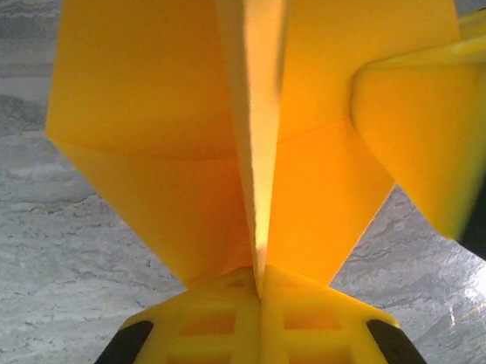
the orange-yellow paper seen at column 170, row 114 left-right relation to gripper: left
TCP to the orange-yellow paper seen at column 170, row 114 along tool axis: 1.8 cm
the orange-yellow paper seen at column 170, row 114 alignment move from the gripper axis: left: 2.3 cm; up: 4.2 cm
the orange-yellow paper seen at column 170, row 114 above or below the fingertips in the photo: above
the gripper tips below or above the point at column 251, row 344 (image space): above
